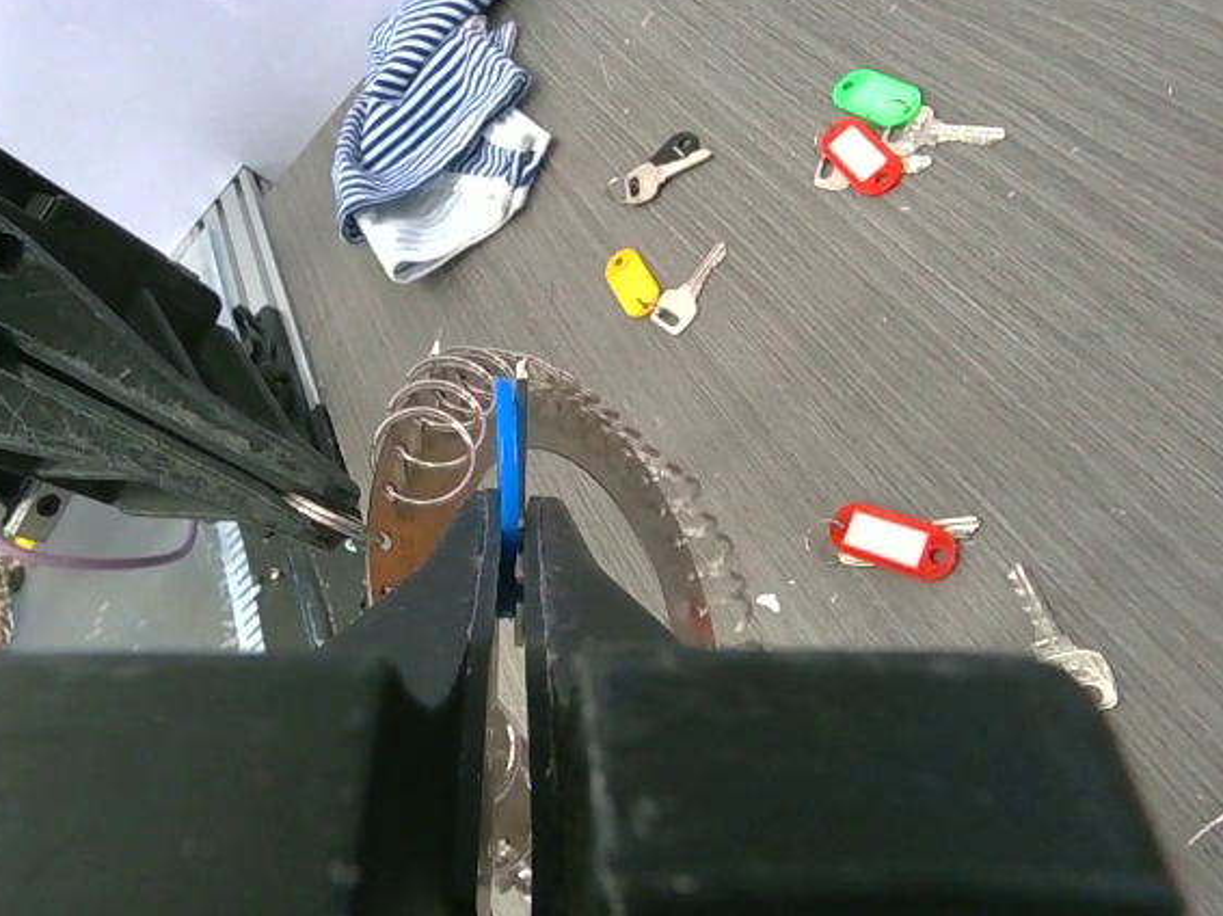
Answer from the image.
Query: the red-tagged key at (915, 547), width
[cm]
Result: 2.1 centimetres
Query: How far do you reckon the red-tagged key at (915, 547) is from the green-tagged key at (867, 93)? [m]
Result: 0.222 metres
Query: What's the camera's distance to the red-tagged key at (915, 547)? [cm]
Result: 32.3 centimetres
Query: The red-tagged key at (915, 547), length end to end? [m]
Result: 0.047 metres
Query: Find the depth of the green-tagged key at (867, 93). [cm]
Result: 40.6 centimetres
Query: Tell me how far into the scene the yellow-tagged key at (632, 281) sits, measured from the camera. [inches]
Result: 18.1 inches
